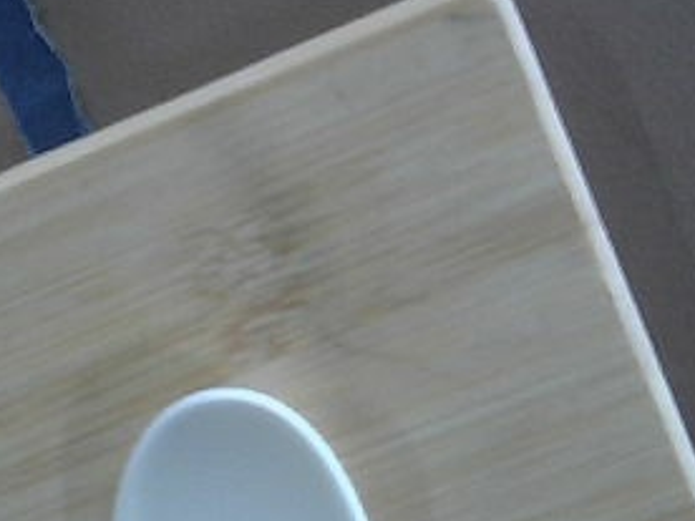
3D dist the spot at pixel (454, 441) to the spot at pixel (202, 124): 51 millimeters
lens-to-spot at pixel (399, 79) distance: 145 millimeters
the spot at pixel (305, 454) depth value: 144 millimeters
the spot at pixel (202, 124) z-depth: 143 millimeters
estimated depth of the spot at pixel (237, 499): 144 millimeters
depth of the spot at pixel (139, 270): 144 millimeters
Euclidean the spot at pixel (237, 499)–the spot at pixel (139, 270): 31 millimeters
